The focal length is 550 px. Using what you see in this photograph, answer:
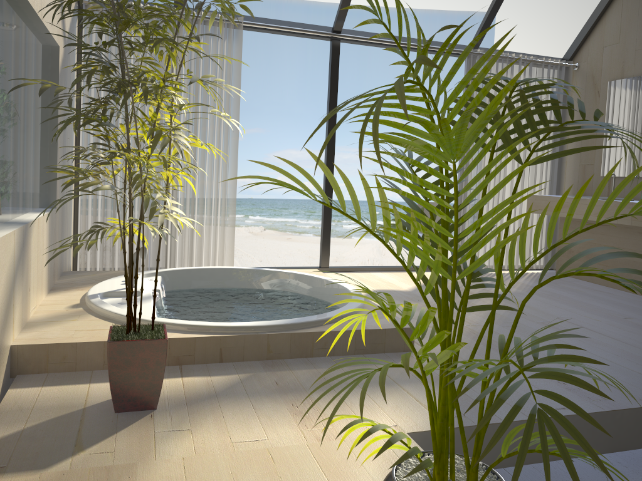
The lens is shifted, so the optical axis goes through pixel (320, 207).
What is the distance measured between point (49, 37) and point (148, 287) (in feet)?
5.07

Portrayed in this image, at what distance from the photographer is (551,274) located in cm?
547

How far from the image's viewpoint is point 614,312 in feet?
12.9

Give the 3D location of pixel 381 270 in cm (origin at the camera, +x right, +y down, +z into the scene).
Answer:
(56, 58, 512)

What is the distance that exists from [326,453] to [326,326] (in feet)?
3.30

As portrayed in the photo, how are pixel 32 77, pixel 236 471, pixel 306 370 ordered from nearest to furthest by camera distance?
pixel 236 471
pixel 306 370
pixel 32 77

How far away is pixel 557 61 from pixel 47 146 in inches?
181

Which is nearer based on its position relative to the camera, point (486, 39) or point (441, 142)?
point (441, 142)

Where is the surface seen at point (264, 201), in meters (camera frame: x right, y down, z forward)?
(-1.55, -0.14, 15.17)

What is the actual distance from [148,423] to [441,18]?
15179mm

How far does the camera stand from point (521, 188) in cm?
540

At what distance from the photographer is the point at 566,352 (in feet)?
9.59

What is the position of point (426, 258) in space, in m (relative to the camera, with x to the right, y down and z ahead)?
(0.20, 0.10, 1.07)

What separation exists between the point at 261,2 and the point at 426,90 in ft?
49.1

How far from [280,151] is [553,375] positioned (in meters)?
14.5

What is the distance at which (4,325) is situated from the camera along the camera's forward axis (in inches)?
83.9

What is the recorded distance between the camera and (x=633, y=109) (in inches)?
190

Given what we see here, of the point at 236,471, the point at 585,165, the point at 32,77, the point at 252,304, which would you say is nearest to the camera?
the point at 236,471

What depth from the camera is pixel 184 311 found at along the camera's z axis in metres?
3.30

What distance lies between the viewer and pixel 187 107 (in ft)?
6.57

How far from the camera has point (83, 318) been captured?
105 inches

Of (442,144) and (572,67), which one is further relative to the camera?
(572,67)
